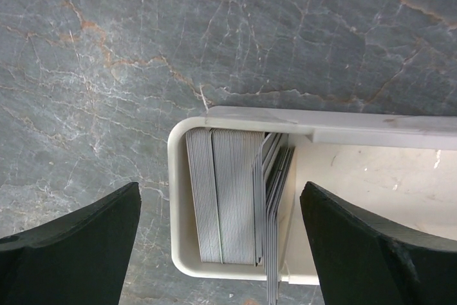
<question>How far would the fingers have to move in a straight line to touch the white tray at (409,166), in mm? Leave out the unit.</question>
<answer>143</answer>
